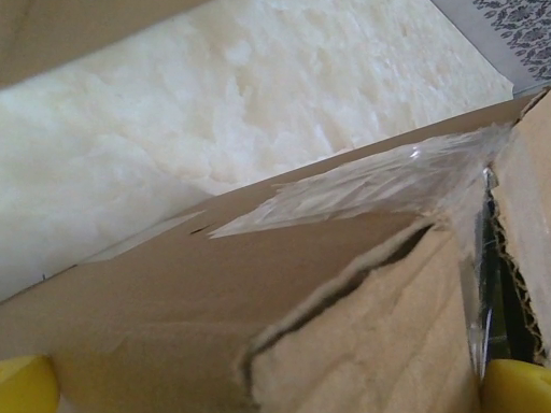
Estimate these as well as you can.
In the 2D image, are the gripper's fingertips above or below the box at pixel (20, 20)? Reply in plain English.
The gripper's fingertips appear below the box at pixel (20, 20) in the 2D image.
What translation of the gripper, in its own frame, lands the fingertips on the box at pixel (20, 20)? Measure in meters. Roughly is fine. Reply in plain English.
To get to the box at pixel (20, 20): 0.08 meters to the left, 0.07 meters up and 0.08 meters forward.
